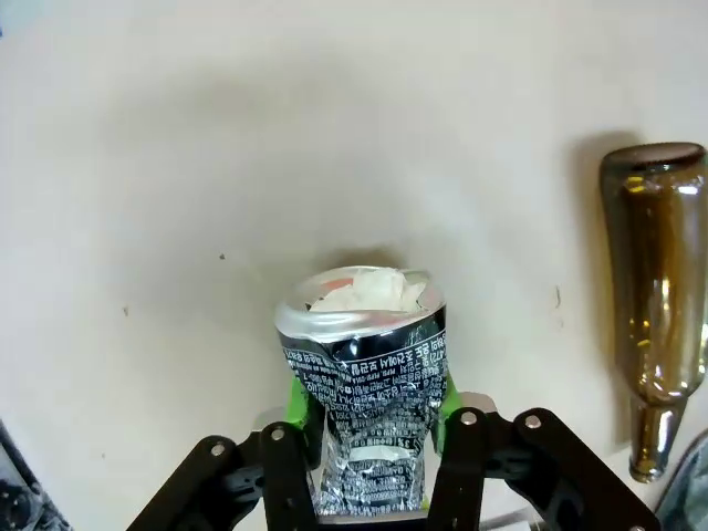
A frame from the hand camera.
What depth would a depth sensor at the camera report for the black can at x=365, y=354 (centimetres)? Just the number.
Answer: 11.0
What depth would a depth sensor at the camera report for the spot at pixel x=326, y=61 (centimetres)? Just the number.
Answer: 13.7
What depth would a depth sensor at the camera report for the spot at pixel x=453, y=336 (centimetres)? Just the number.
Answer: 17.2
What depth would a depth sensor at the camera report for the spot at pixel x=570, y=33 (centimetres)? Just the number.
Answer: 13.9
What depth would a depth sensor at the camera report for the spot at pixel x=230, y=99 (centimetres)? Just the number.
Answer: 13.8
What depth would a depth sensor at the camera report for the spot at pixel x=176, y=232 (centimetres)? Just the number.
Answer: 15.0
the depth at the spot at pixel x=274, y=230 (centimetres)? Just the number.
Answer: 15.4
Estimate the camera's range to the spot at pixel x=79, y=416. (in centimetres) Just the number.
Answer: 17.1
